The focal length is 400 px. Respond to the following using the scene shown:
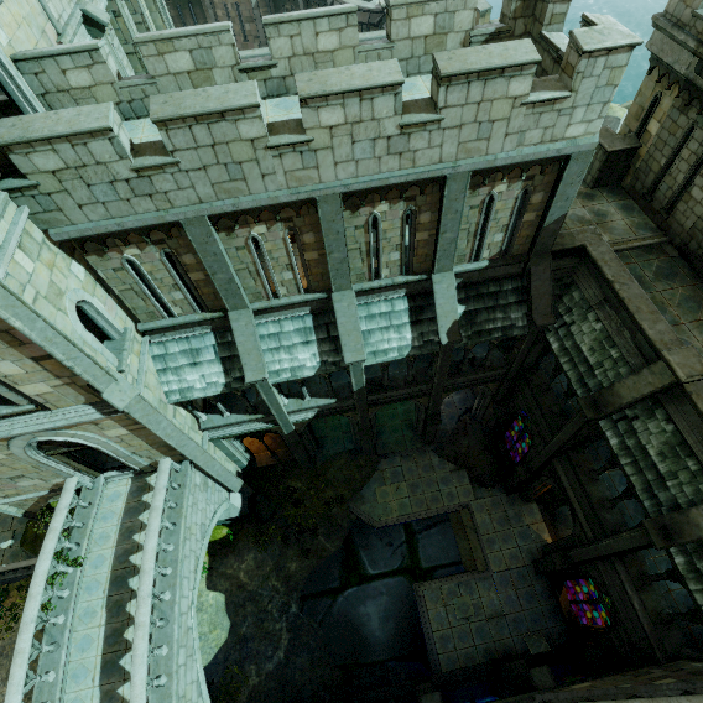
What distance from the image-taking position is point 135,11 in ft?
59.9

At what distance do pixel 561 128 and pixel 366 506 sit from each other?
1684 centimetres

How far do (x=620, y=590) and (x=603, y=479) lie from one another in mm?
3366

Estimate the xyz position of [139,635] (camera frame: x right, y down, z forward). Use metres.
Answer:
(-5.51, 7.41, 10.27)

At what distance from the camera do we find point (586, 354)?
1236cm

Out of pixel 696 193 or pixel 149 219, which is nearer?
pixel 149 219

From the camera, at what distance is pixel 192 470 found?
47.6 ft

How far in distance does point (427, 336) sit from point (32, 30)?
13.3 metres

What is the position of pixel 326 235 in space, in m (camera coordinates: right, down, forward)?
(-0.64, -3.01, 10.51)

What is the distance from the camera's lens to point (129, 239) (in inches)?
392

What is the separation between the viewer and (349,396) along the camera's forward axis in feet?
51.2

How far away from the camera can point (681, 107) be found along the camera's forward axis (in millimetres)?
12145

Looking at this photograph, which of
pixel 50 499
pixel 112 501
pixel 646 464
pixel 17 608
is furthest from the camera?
pixel 17 608

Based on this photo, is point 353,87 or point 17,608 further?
point 17,608

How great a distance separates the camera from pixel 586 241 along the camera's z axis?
12759 millimetres

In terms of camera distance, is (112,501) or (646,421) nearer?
(646,421)

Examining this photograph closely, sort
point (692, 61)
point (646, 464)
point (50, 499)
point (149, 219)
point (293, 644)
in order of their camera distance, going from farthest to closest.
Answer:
point (293, 644) → point (50, 499) → point (692, 61) → point (646, 464) → point (149, 219)

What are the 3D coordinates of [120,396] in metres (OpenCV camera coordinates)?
(-5.96, 1.19, 10.46)

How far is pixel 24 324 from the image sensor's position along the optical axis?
26.7ft

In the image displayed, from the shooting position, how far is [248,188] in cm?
915

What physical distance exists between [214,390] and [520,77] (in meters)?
11.9

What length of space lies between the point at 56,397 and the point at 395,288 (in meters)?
9.92

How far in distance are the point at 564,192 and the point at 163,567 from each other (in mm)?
15982
